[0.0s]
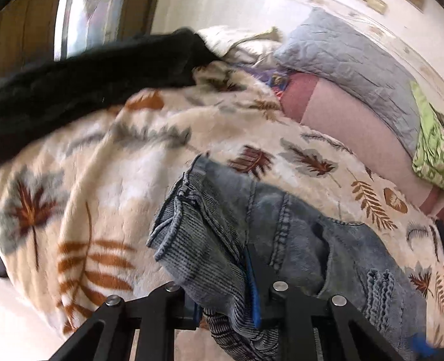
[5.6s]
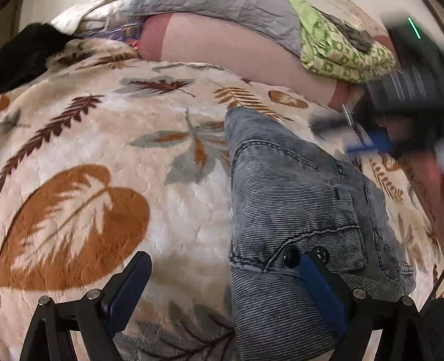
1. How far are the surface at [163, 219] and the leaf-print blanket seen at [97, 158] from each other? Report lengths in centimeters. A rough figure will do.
10
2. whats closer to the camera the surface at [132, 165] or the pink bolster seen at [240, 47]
surface at [132, 165]
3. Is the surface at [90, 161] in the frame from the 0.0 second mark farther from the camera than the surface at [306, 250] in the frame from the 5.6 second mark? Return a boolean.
True
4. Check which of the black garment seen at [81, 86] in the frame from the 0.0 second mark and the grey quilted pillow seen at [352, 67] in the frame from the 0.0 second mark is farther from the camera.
grey quilted pillow
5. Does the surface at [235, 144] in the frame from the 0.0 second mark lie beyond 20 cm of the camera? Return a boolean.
True
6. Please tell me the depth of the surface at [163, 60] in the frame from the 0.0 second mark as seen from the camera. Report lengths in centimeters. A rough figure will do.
38
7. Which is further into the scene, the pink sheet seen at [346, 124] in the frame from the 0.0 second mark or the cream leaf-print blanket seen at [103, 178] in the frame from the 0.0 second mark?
pink sheet
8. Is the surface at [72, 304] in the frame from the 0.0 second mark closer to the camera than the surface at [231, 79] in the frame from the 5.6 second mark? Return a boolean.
True
